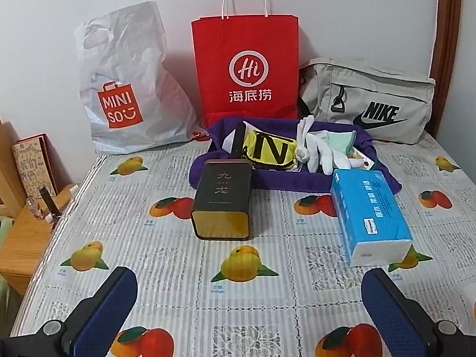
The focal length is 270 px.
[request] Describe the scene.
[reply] A table covered with a fruit-patterned cloth holds a dark box with gold near its base, a blue and white pack, and a purple fabric container with white gloves and other items in it. Behind them, a white MINISO bag, a red bag and a pale Nike bag stand against a light wall. Dark gripper fingers show at the bottom corners of the view.
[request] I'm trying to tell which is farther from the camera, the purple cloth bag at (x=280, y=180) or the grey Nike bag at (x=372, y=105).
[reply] The grey Nike bag
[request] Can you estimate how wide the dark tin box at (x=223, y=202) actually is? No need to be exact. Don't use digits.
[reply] Eight centimetres
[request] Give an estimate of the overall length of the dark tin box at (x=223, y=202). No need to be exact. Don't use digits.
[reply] Thirteen centimetres
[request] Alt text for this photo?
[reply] Shopping bags, a Nike bag and boxed items on a table with a fruit-print cloth.
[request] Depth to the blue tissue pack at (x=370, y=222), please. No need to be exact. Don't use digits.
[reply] Thirty-four centimetres
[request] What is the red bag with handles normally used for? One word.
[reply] Carrying
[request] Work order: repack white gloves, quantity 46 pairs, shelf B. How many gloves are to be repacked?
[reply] 46 pairs
